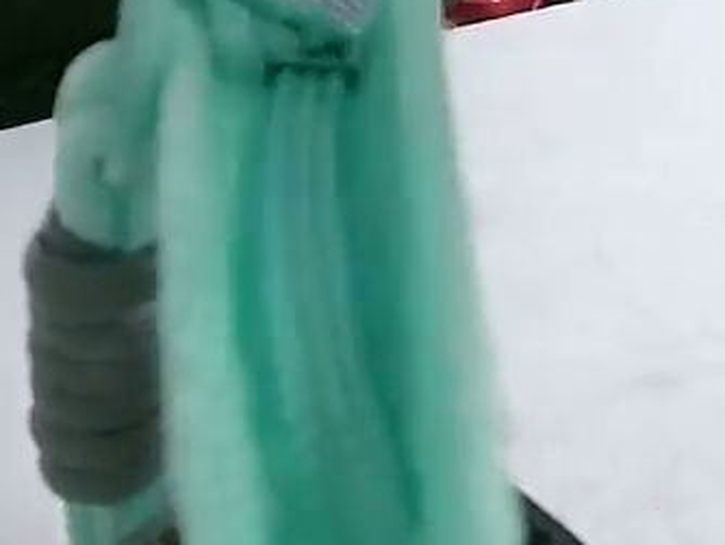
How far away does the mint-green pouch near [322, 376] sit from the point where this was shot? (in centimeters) 10.4 centimeters
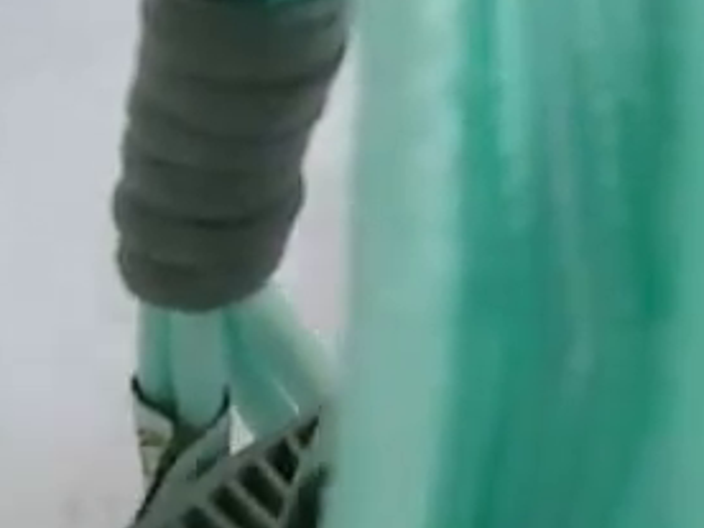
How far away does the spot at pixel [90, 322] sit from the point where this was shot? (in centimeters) 31.6 centimeters
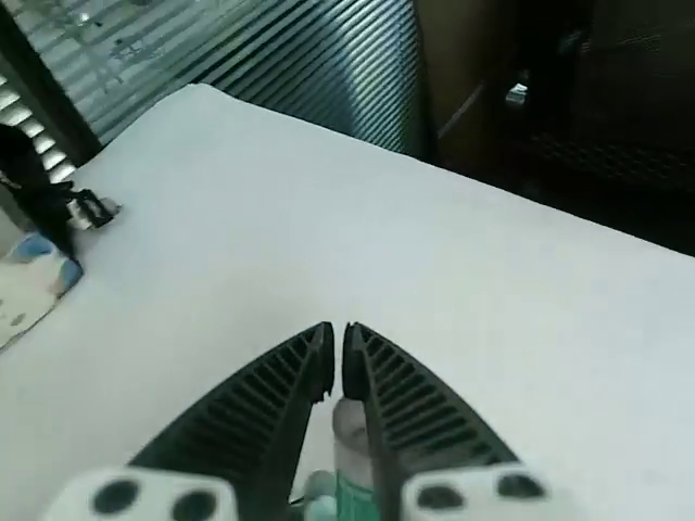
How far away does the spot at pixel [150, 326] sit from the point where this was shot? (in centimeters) 41.0 centimeters
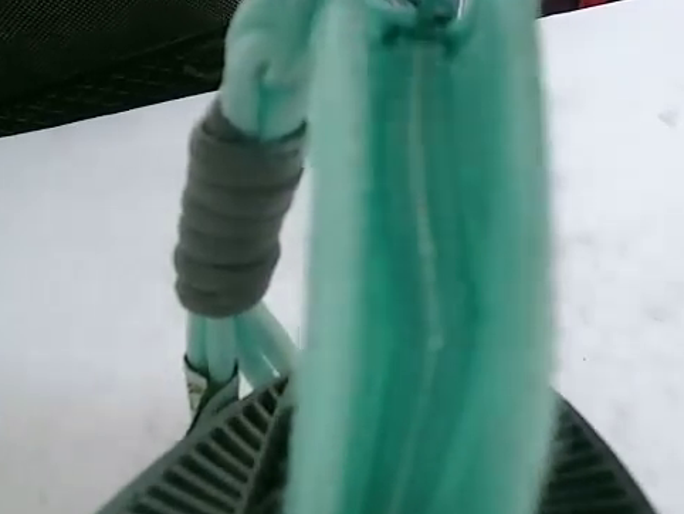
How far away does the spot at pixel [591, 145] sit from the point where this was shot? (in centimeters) 40.1 centimeters
